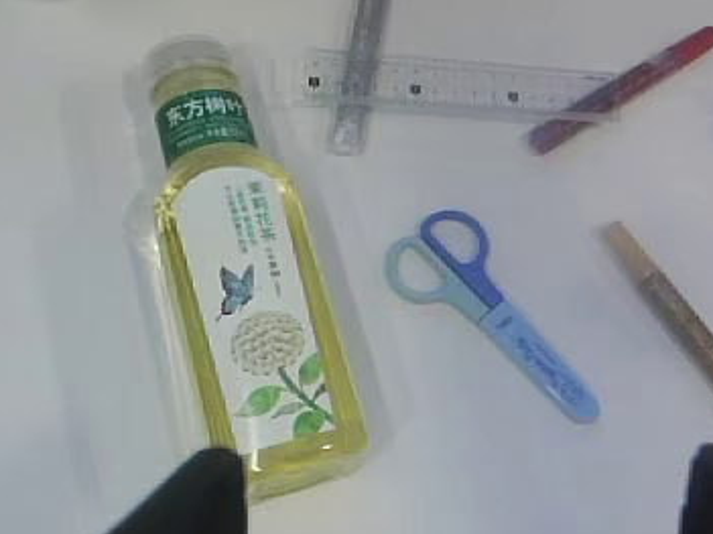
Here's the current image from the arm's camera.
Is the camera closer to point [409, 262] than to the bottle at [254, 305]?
Nope
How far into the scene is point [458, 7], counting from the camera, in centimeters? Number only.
53.0
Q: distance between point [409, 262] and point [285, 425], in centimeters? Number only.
12.3
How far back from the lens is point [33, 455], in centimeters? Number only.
43.0
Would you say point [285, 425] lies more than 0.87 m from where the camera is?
Nope
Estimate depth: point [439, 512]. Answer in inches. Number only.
17.0
